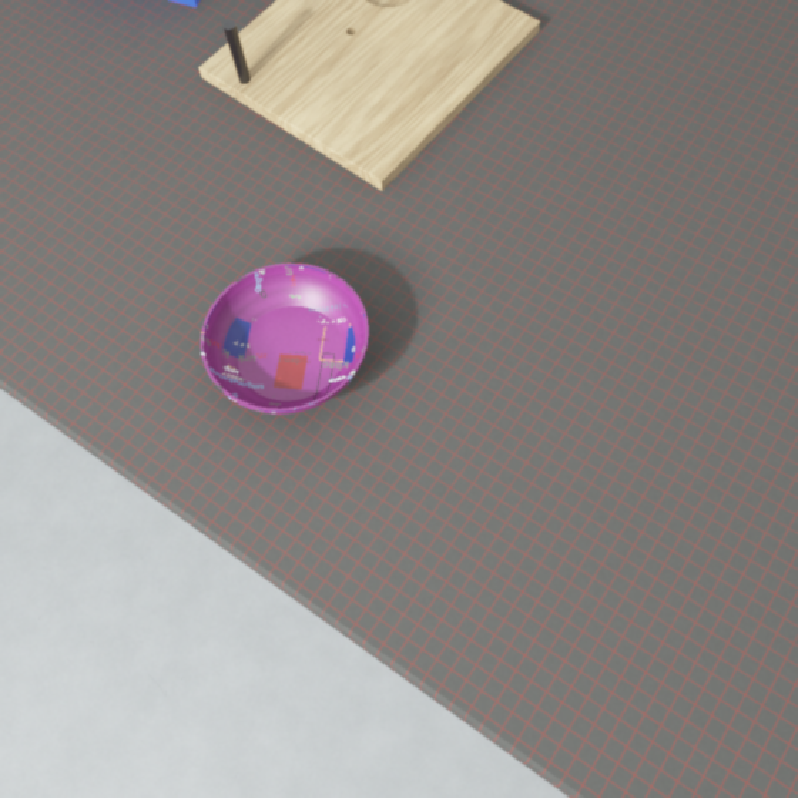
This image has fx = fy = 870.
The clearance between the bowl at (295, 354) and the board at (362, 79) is 0.081 m.
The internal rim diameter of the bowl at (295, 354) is 0.088 m.
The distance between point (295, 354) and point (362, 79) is 0.201 m.
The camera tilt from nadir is 25 degrees.
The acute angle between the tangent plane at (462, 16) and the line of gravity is 90 degrees.
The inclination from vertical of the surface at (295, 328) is 90 degrees.
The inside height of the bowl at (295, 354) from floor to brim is 0.021 m.
